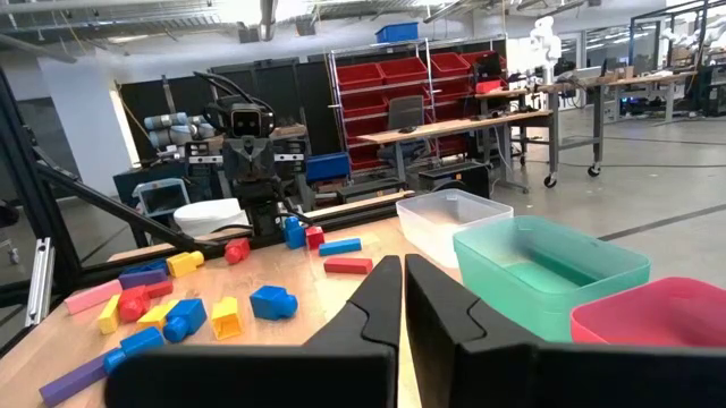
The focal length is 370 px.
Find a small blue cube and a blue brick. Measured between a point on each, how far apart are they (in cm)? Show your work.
Small blue cube: at (273, 304), depth ~ 46.3 cm
Blue brick: at (185, 317), depth ~ 45.8 cm
Gap across the image ~ 11.1 cm
Depth gap = 46.3 - 45.8 = 0.5 cm
Straight-line distance = sqrt(gap across the image**2 + depth gap**2) = sqrt(11.1**2 + 0.5**2) = 11.1 cm
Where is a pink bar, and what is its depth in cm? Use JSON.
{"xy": [99, 294], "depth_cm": 58.9}
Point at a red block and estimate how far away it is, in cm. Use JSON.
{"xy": [344, 265], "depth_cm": 57.1}
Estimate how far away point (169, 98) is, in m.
3.732
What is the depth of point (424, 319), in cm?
7.8
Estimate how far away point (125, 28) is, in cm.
423.6
